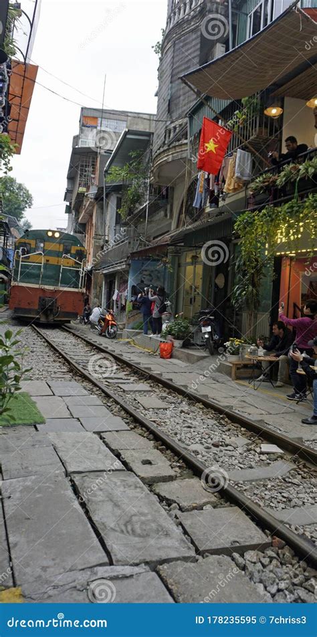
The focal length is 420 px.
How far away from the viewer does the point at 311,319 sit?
23.7 feet

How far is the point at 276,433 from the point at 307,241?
4734 millimetres

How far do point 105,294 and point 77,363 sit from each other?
16860 mm

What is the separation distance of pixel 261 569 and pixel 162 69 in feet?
62.1

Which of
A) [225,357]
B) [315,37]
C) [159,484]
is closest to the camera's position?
[159,484]

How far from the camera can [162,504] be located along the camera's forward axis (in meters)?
3.41

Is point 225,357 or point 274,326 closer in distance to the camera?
point 274,326

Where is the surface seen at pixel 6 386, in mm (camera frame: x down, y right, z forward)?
(498, -1117, 3057)

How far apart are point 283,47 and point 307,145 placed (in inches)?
73.9

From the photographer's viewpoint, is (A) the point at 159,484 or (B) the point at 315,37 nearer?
(A) the point at 159,484

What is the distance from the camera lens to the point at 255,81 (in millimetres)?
9352

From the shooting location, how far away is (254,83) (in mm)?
9453

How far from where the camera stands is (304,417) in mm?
6301

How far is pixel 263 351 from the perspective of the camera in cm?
880

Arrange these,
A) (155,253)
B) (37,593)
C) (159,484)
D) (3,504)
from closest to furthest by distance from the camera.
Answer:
(37,593) < (3,504) < (159,484) < (155,253)

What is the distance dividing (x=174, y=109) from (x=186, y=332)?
9.33 meters

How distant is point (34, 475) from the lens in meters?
3.65

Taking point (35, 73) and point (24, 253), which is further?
point (24, 253)

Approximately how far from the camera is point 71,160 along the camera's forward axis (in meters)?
38.0

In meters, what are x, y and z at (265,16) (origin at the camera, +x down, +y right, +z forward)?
(-7.91, 2.81, 10.91)

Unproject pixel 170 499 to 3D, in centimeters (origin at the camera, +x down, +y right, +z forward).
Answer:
(150, 10, 345)

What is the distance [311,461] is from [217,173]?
8.54 m

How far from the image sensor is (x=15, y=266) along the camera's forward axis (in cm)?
1753
